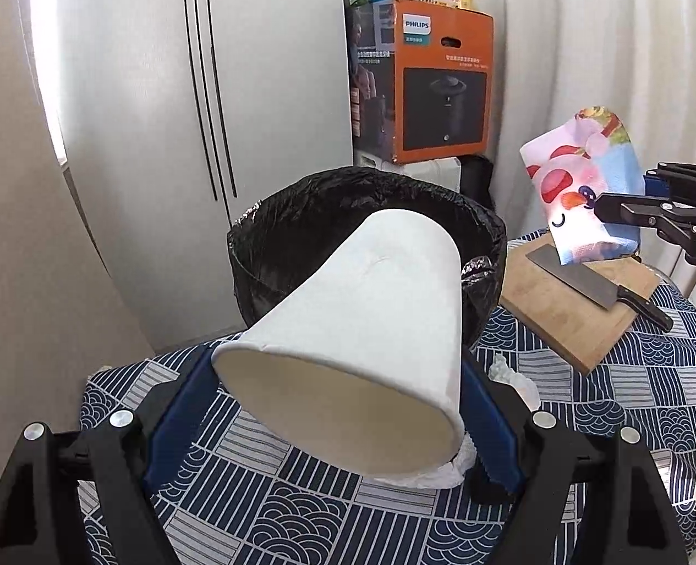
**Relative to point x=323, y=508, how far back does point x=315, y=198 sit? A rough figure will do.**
approx. 5 in

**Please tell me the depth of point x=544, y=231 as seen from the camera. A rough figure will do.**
approx. 24 in

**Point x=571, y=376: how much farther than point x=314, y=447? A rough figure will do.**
approx. 9 in

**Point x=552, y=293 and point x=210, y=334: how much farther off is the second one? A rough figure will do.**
approx. 36 in

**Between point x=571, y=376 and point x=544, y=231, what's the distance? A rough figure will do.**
approx. 15 in

